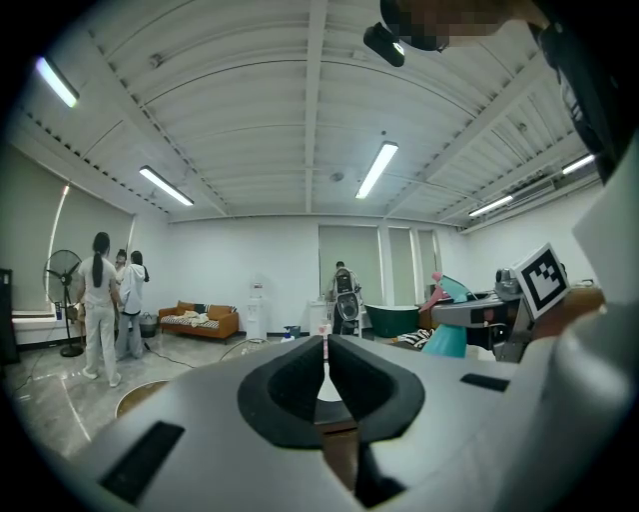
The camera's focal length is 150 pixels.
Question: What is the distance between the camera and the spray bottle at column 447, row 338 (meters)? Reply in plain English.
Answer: The range from the camera to the spray bottle at column 447, row 338 is 0.16 m.

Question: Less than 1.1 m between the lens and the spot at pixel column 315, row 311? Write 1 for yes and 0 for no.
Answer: 0

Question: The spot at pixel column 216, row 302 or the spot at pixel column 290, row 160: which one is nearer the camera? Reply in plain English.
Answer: Between the spot at pixel column 216, row 302 and the spot at pixel column 290, row 160, the lens is nearest to the spot at pixel column 290, row 160.

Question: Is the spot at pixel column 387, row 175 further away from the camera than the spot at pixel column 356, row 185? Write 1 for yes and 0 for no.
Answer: 0

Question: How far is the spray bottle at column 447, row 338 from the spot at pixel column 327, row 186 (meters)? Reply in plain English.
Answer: Going straight from the spray bottle at column 447, row 338 to the spot at pixel column 327, row 186 covers 2.77 m.

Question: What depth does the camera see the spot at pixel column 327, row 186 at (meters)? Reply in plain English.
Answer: The range from the camera to the spot at pixel column 327, row 186 is 2.55 m.

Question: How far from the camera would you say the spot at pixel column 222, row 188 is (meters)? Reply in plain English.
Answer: In this image, the depth of the spot at pixel column 222, row 188 is roughly 2.33 m.

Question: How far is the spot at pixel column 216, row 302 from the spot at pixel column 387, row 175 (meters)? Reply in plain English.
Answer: Taking depth into account, the spot at pixel column 216, row 302 and the spot at pixel column 387, row 175 are 4.09 m apart.

